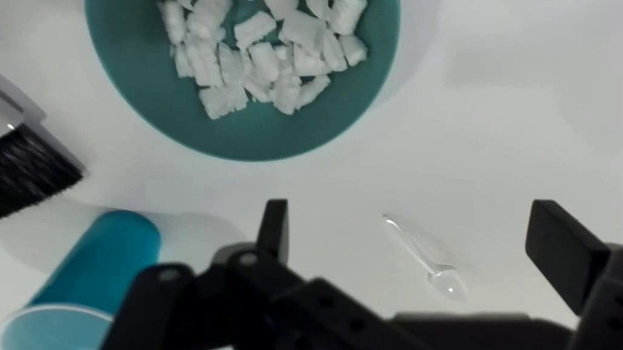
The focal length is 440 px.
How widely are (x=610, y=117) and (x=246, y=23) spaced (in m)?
0.302

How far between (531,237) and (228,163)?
0.268 metres

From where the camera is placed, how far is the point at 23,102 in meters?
0.340

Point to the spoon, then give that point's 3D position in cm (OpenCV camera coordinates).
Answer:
(431, 266), at (12.3, 9.4, 45.4)

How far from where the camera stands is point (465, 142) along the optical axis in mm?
371

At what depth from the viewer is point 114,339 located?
0.293 ft

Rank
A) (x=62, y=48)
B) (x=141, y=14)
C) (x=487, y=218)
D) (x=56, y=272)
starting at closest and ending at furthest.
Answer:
(x=141, y=14), (x=62, y=48), (x=56, y=272), (x=487, y=218)

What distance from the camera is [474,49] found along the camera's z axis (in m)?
0.326

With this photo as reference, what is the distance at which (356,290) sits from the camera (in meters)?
0.471

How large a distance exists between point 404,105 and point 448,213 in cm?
12.5

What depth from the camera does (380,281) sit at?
465 millimetres

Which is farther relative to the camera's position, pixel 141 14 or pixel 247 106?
pixel 247 106

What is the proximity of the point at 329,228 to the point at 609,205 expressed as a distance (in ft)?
0.873

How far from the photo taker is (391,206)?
407 mm

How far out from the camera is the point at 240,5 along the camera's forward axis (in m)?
0.307

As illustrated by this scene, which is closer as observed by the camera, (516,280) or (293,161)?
(293,161)

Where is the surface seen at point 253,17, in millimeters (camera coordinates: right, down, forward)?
(-40, -109, 308)

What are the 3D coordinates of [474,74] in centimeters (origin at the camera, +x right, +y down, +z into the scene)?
(12.5, -7.7, 33.7)
